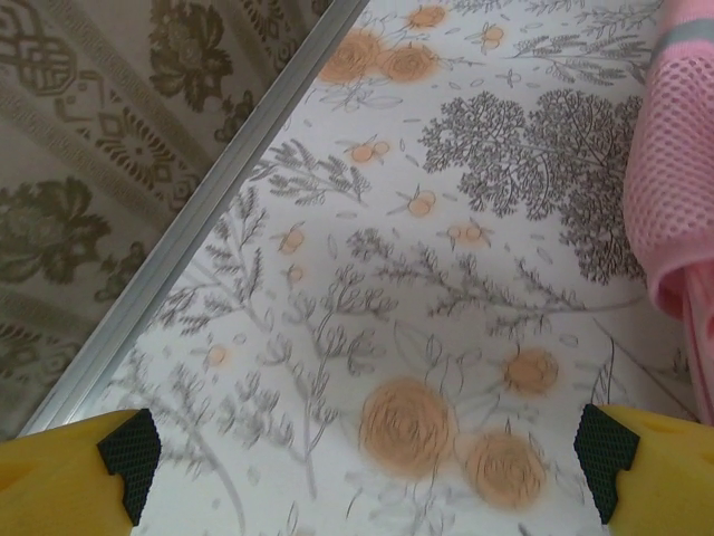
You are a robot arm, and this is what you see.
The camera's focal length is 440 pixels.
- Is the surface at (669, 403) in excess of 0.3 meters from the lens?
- No
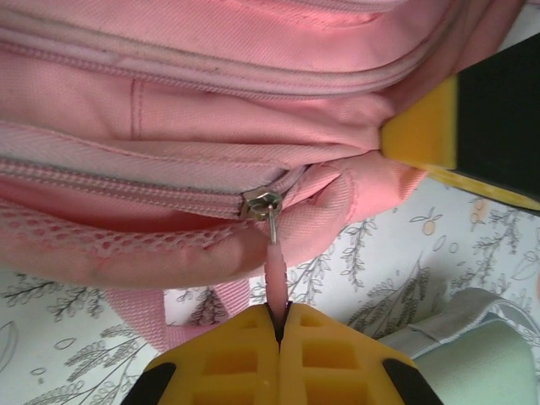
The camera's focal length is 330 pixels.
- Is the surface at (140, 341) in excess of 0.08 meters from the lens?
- Yes
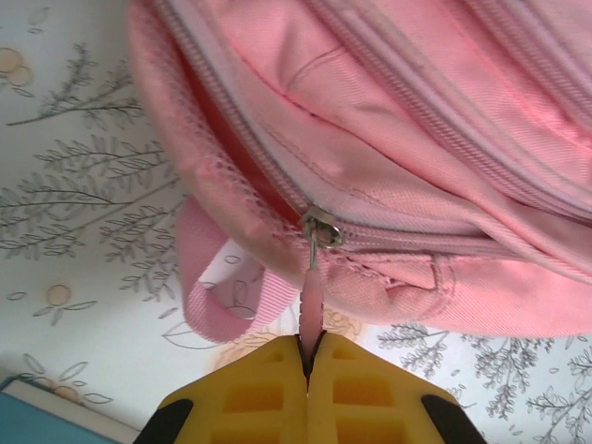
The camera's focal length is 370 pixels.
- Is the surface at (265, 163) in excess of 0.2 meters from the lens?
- No
